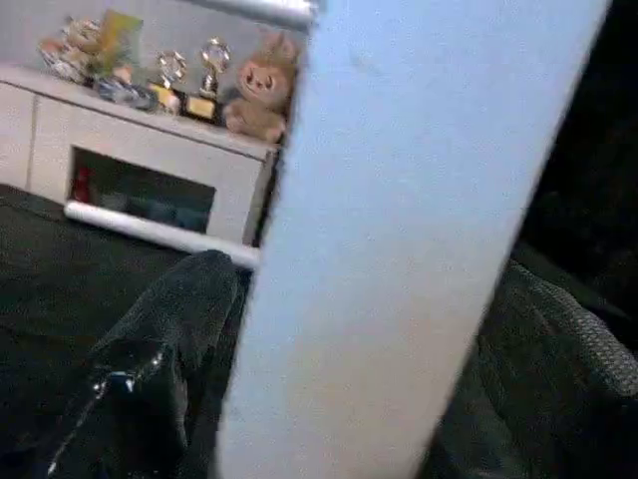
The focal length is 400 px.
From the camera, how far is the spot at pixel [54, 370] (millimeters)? ~317 mm.
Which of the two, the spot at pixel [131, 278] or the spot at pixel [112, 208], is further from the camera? The spot at pixel [112, 208].
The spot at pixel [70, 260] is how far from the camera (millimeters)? ~507 mm.
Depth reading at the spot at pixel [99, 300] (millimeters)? ~437 mm.
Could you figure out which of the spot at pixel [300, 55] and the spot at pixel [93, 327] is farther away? The spot at pixel [300, 55].
